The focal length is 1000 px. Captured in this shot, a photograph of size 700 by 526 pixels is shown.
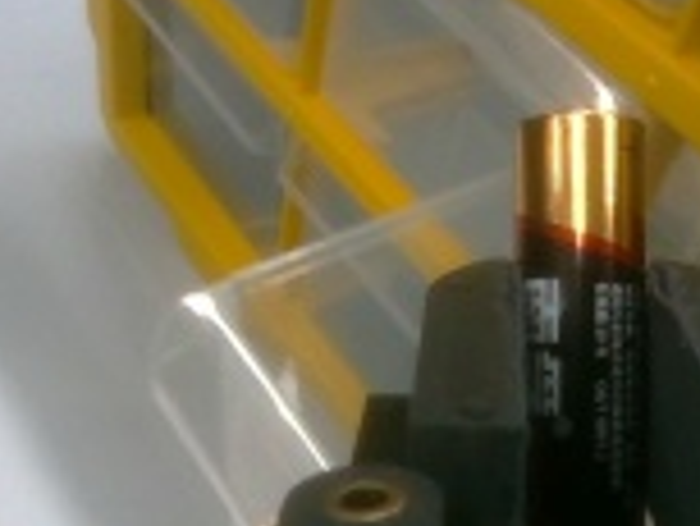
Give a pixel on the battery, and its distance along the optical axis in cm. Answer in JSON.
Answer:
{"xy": [578, 345], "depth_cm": 8.7}

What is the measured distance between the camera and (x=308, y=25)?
30.1 centimetres

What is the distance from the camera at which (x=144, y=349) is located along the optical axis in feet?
1.29

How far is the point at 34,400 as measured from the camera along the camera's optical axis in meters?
0.37

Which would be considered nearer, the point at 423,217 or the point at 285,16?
the point at 423,217

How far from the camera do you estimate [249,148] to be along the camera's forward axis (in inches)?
13.32

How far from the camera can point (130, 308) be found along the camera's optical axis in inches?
15.96

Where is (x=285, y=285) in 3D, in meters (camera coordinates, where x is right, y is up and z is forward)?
(-0.010, -0.004, 0.162)

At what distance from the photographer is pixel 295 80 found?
0.32 metres

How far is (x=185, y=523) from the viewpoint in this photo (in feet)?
1.13

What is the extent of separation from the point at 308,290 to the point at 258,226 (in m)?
0.22

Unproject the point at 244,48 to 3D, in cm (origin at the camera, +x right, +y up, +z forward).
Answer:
(-3.3, 7.1, 33.6)

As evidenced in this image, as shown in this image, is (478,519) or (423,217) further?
(423,217)

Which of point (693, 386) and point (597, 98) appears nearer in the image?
point (693, 386)

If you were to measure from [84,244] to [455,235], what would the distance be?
27.8cm

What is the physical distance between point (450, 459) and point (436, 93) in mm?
209

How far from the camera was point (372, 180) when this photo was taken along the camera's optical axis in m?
0.30

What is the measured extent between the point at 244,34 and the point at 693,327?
27.8 centimetres
